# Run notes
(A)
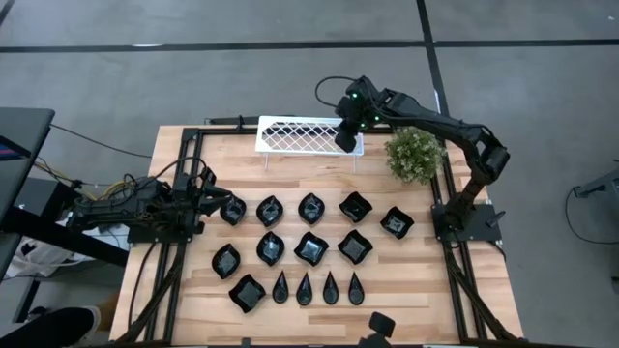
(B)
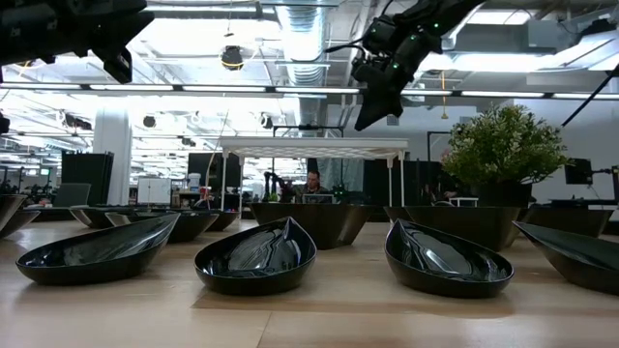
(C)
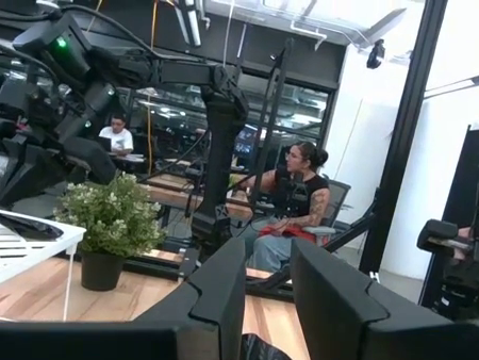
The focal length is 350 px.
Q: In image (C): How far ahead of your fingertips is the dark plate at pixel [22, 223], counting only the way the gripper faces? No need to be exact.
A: 11 inches
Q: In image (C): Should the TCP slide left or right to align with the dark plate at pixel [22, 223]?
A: Left
